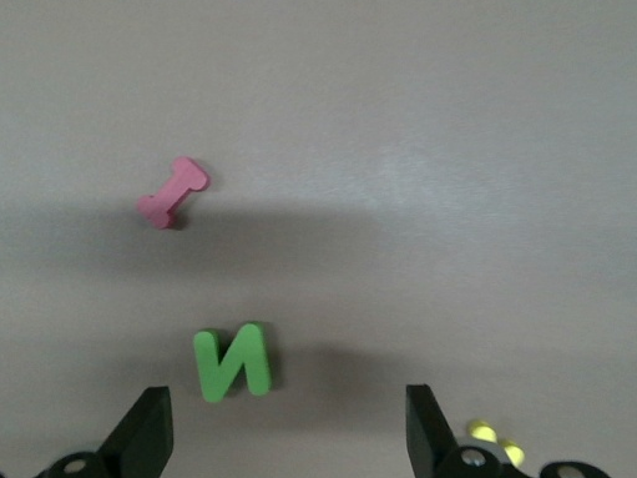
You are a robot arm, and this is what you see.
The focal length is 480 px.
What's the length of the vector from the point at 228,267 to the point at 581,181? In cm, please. Approximately 16.3 centimetres.
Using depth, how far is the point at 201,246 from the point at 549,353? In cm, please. Approximately 16.3 centimetres.
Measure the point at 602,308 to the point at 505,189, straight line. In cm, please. Approximately 7.0 centimetres.
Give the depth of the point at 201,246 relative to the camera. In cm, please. Approximately 21.5 centimetres.
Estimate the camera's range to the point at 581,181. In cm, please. Approximately 21.5 centimetres.
